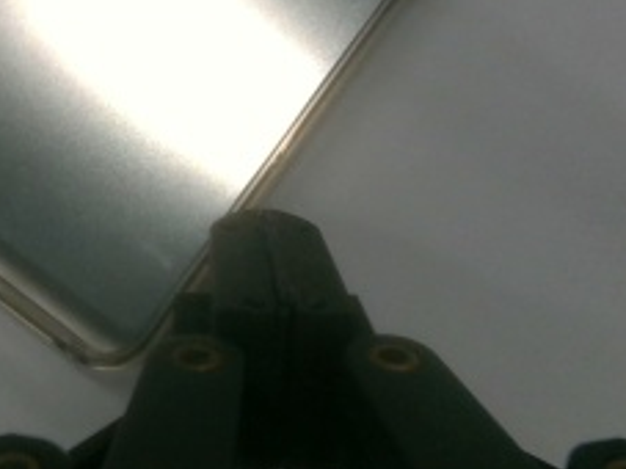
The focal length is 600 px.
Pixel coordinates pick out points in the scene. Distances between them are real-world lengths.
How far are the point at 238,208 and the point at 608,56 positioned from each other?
0.077 meters

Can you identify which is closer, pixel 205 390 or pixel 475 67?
pixel 205 390

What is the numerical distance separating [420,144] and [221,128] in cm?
3.9

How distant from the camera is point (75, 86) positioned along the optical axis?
0.114m

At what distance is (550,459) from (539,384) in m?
0.013

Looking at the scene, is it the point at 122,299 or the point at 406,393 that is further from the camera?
the point at 122,299

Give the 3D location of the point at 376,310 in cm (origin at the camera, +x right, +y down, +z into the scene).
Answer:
(1.1, 1.4, 11.5)

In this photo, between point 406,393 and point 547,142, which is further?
point 547,142

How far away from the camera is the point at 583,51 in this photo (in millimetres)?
127

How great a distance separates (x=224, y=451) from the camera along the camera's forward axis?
0.178ft

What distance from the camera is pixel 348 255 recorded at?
0.383 feet

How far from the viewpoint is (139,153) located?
114 millimetres

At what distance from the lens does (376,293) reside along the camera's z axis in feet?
0.380

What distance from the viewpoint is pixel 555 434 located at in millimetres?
115

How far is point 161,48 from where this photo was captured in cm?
11.7

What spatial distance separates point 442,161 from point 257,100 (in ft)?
0.123

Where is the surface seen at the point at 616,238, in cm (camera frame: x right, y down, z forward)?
(5.5, 0.1, 12.2)

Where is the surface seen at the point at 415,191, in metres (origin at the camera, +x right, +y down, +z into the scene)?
(0.019, -0.008, 0.120)

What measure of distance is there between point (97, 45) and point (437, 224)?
76 millimetres

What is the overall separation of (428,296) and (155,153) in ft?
0.192

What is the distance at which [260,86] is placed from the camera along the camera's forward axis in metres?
0.119
